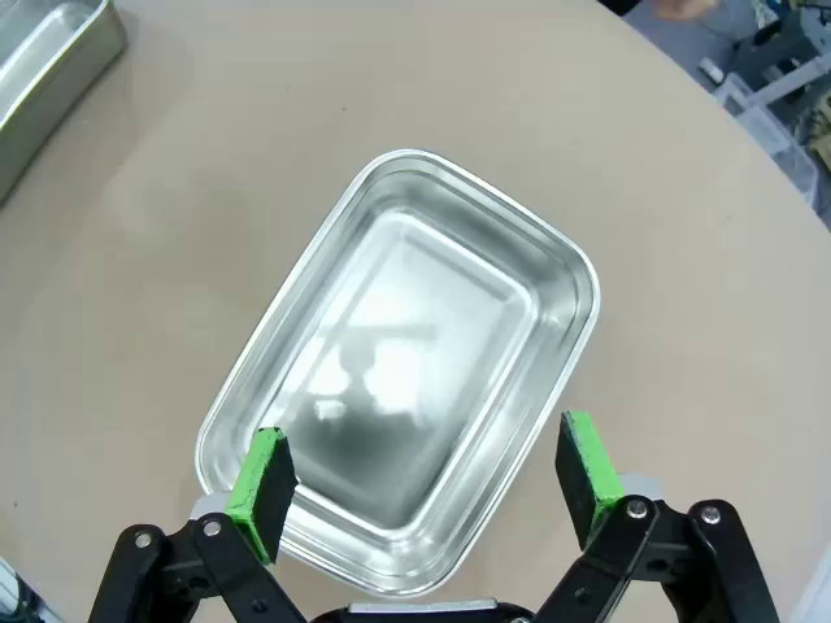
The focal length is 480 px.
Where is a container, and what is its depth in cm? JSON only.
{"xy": [410, 356], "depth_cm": 24.6}
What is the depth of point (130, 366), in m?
0.228
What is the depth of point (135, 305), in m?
0.231
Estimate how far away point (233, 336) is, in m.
0.237
